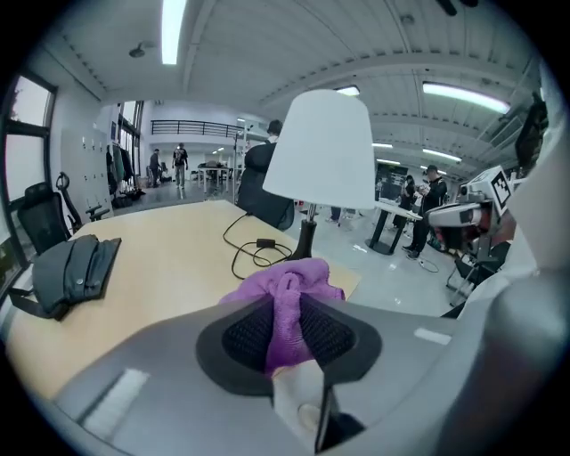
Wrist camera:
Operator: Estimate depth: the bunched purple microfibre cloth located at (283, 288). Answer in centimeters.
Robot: It's roughly 10.0 centimeters from the lens.
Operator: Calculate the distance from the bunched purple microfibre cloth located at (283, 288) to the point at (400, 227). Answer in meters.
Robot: Just about 2.623 meters.
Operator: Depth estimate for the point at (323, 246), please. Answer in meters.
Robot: 2.015 meters or so.
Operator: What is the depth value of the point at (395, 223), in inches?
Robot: About 126.1 inches.
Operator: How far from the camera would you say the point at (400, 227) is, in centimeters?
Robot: Close to 184.8 centimeters.
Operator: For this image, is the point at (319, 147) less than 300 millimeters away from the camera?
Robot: Yes.
